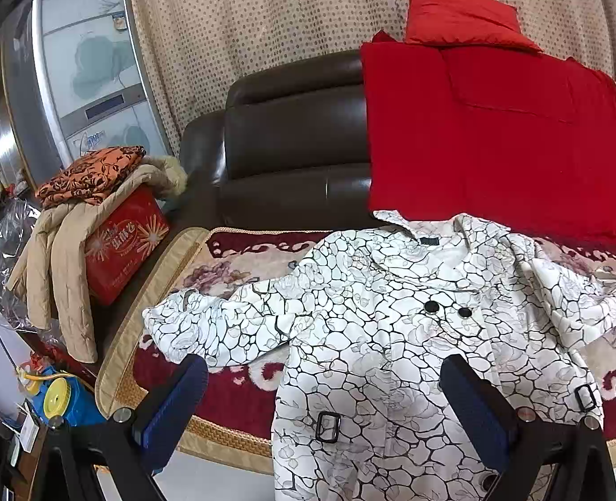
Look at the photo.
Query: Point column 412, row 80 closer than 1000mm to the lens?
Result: yes
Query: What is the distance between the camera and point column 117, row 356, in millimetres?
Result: 486mm
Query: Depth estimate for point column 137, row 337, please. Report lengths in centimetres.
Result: 53.2cm
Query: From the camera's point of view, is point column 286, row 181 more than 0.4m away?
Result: yes
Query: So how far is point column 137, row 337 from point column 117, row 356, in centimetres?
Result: 7.3cm
